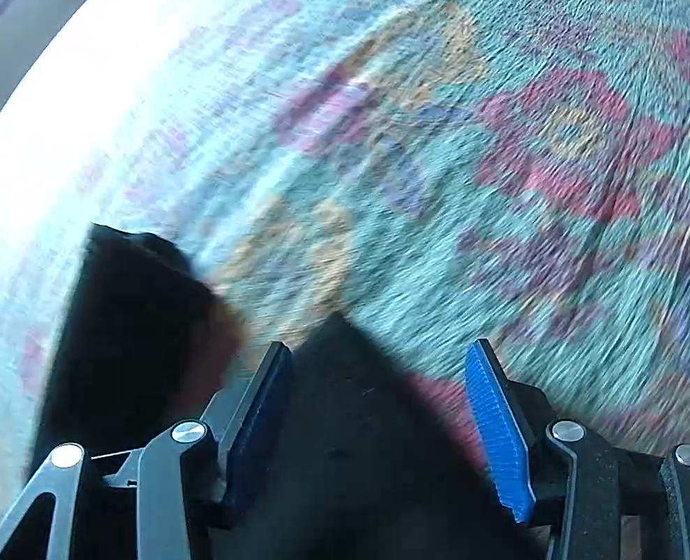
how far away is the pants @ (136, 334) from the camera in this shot 18.6 cm
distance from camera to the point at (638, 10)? 16.2 cm
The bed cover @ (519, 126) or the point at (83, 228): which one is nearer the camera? The bed cover @ (519, 126)
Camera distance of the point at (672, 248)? 12.3 cm
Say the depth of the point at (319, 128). 22.9 cm
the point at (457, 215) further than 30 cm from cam No
